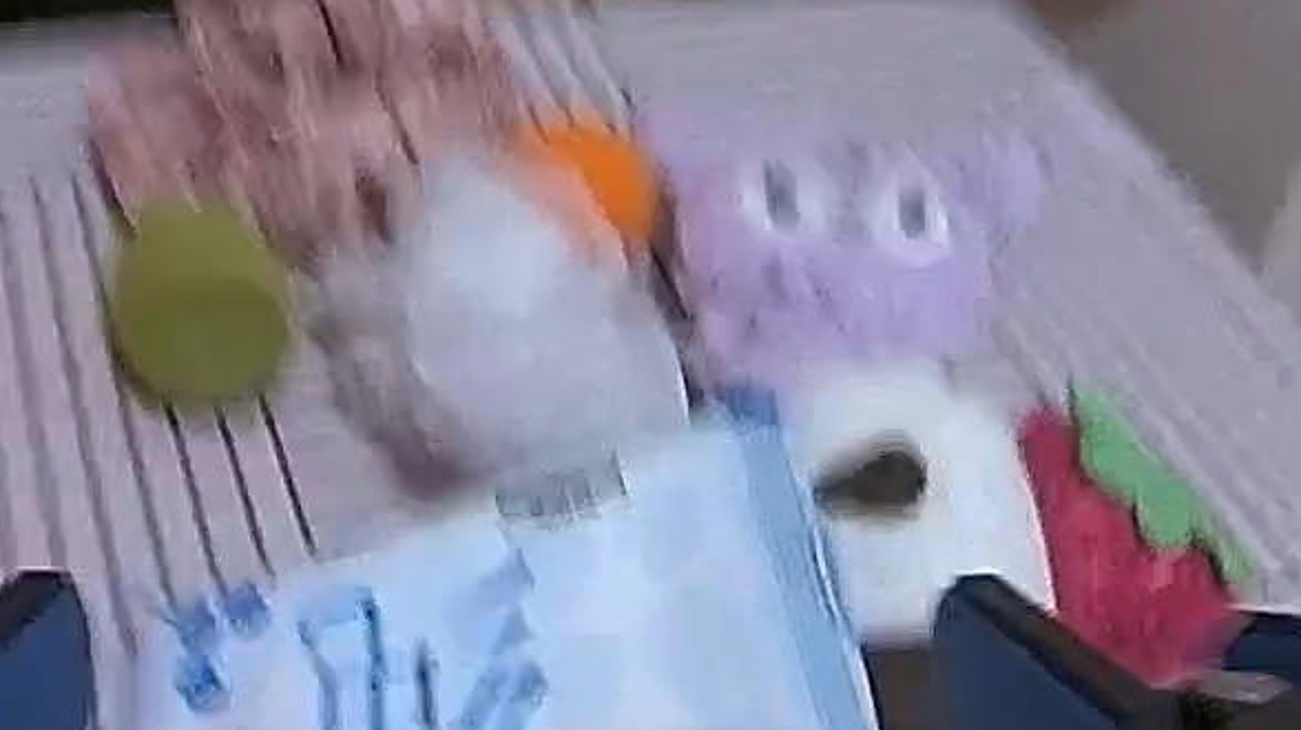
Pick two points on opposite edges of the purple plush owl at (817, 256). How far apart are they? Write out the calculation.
Physical size ≈ 7.8 cm
Edges: (676, 263), (1001, 247)
Apparent size = sqrt((1001 - 676)^2 + (263 - 247)^2) = 325 px
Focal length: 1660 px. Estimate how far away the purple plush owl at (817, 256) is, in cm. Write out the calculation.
Depth = focal length * physical size / apparent size = 1660 * 7.8 / 325 = 39.8 cm
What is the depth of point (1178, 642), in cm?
29.3
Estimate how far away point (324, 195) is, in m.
0.37
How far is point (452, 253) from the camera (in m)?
0.32
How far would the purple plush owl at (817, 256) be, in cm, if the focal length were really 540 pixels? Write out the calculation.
Depth = focal length * physical size / apparent size = 540 * 7.8 / 325 = 13.0 cm
